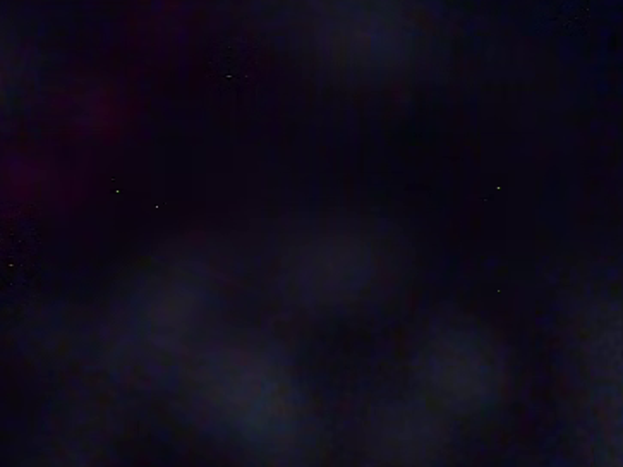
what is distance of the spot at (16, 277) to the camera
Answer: Its depth is about 0.014 m.
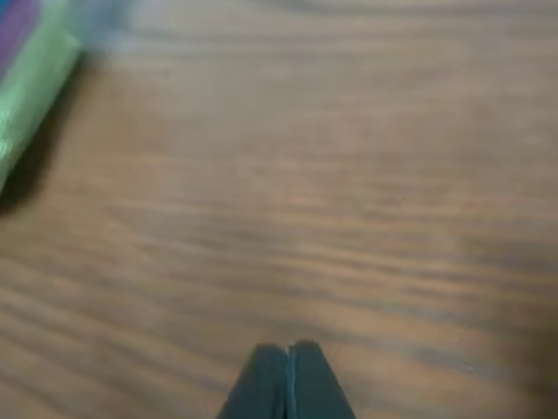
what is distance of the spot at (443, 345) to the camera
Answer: Its depth is about 0.177 m.
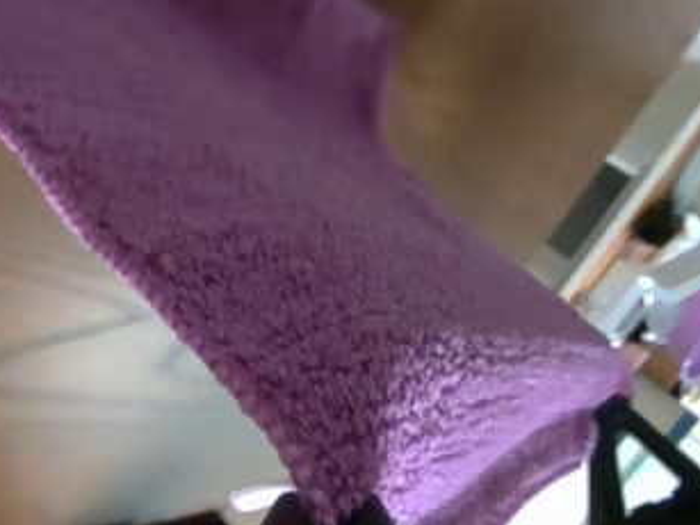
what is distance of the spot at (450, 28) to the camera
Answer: Its depth is about 0.479 m.
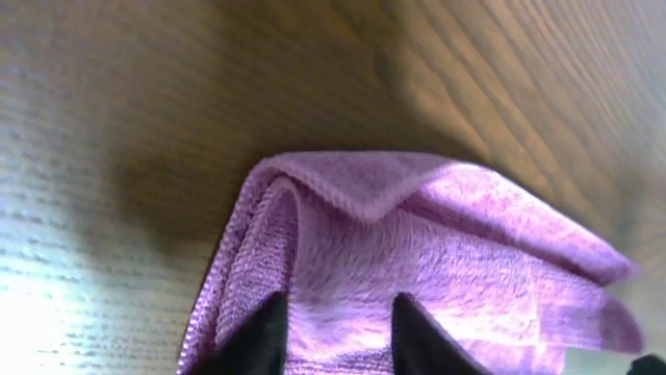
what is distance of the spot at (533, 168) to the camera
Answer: Its depth is about 0.216 m.
